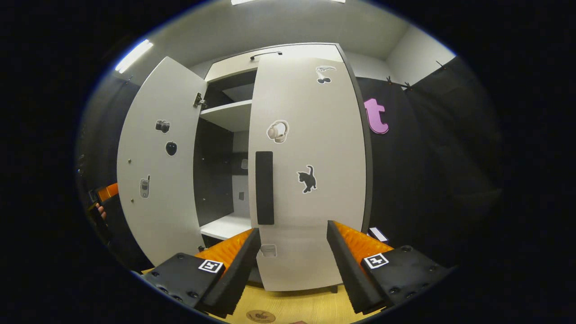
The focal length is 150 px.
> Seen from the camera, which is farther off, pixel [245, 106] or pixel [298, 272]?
pixel [245, 106]
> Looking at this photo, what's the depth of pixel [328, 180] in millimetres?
roughly 290mm
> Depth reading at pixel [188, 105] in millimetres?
roughly 347mm
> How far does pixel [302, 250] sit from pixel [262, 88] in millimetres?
roughly 480mm
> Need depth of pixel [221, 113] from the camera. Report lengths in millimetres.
roughly 435mm
